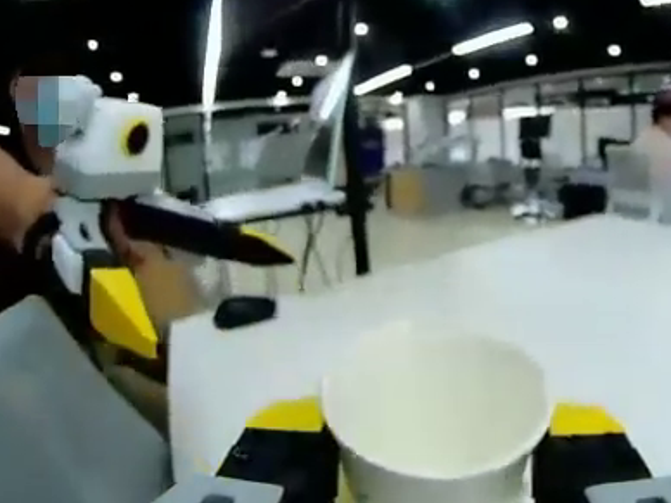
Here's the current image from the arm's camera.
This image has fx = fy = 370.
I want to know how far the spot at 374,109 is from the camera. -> Close to 5.80 m.
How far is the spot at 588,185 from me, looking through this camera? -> Close to 3.54 m.
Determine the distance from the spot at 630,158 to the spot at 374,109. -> They're about 4.67 m apart.
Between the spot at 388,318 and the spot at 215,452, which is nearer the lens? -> The nearer one is the spot at 215,452.
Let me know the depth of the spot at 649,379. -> Depth: 0.23 m.
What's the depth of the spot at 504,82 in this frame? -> Somewhere near 5.06 m.
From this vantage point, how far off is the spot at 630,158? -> Roughly 1.64 m from the viewpoint.
